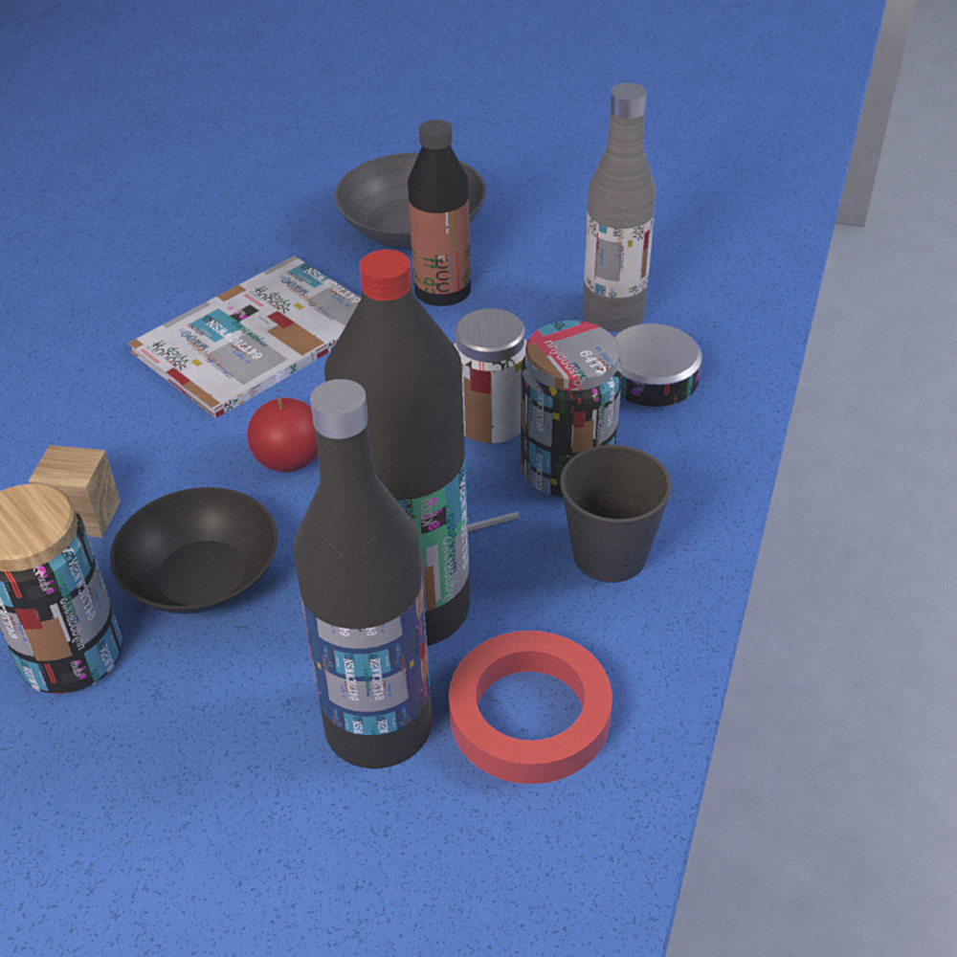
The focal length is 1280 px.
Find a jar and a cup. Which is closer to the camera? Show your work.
Jar: at (53, 593), depth ≈ 85.3 cm
Cup: at (613, 496), depth ≈ 101.2 cm
Comparison: 85.3 < 101.2
Closer to the camera: jar
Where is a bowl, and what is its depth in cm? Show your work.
Location: (194, 549)
Endpoints: (115, 577), (275, 523)
Span in the image = sqrt((275 - 115)^2 + (577 - 523)^2) = 169 px
Physical span ≈ 12.6 cm
Depth = focal length * physical span / span in the image = 1280 * 12.6 / 169 = 95.4 cm
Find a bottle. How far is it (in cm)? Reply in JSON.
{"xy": [413, 426], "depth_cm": 80.1}
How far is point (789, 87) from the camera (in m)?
1.56
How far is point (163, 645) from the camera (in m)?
0.96
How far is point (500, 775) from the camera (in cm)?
86.7
